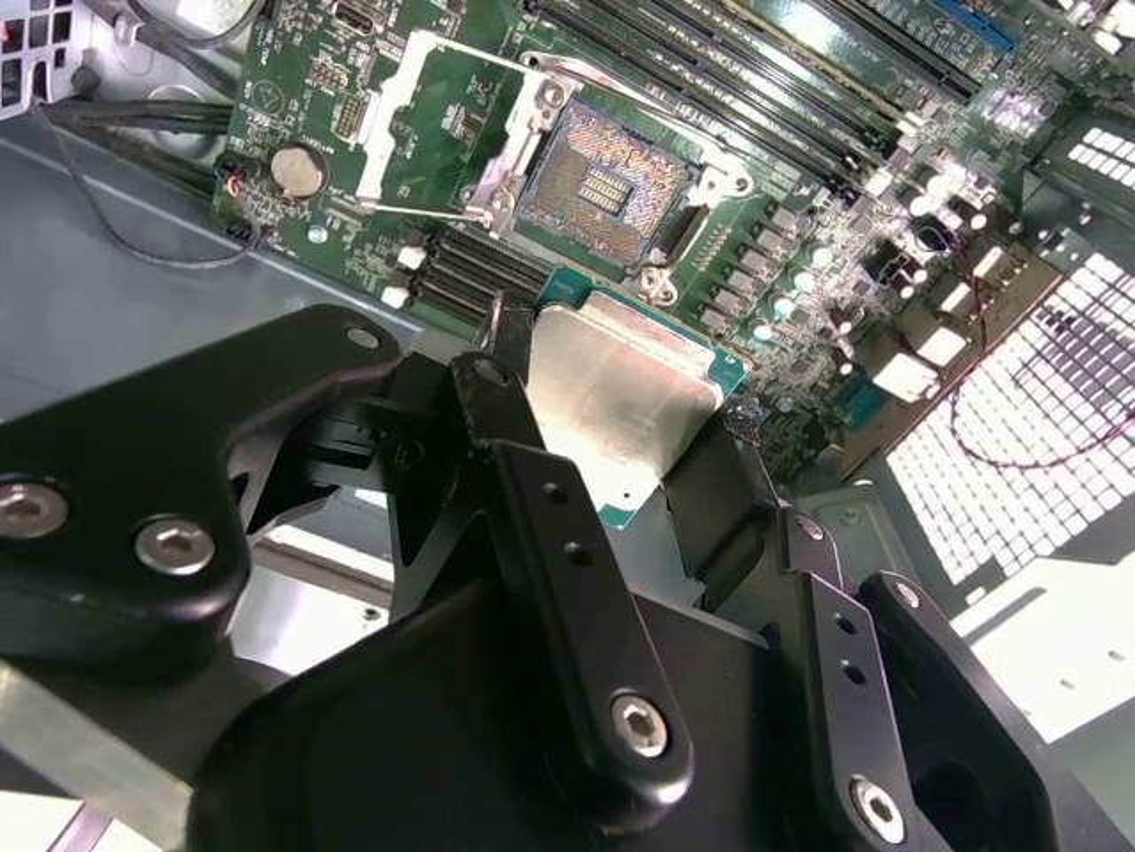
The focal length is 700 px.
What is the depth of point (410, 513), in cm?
11.0
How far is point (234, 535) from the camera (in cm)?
6.7
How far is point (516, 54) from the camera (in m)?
0.257
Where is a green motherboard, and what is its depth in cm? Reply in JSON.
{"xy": [719, 158], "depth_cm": 27.5}
